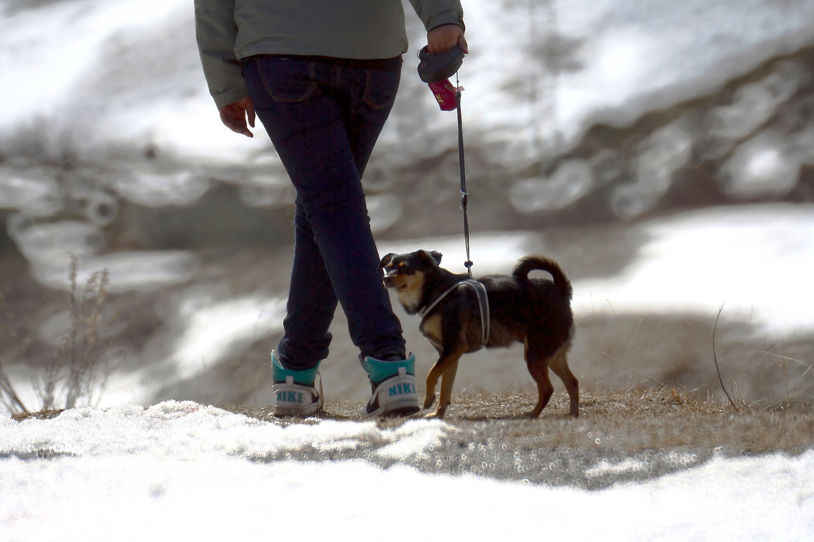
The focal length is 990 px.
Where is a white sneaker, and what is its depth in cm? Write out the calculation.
Location: (392, 388)
Endpoints: (391, 414), (392, 362)
Size in the image = √((392 - 391)² + (414 - 362)²) = 52 px
Physical size ≈ 12.4 cm
Depth = focal length · physical size / size in the image = 990 · 12.4 / 52 = 236.1 cm
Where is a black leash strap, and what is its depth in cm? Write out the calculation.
Location: (463, 177)
Endpoints: (456, 73), (470, 276)
Size in the image = √((470 - 456)² + (276 - 73)²) = 203 px
Physical size ≈ 54.3 cm
Depth = focal length · physical size / size in the image = 990 · 54.3 / 203 = 264.8 cm
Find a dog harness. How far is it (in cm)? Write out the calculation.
Location: (480, 304)
Endpoints: (438, 296), (488, 313)
Size in the image = √((488 - 438)² + (313 - 296)²) = 53 px
Physical size ≈ 15.6 cm
Depth = focal length · physical size / size in the image = 990 · 15.6 / 53 = 291.4 cm
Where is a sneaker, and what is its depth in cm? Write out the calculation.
Location: (295, 391)
Endpoints: (271, 353), (315, 413)
Size in the image = √((315 - 271)² + (413 - 353)²) = 74 px
Physical size ≈ 19.8 cm
Depth = focal length · physical size / size in the image = 990 · 19.8 / 74 = 264.9 cm
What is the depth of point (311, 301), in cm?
256.8
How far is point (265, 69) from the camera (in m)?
2.292
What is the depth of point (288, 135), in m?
2.318
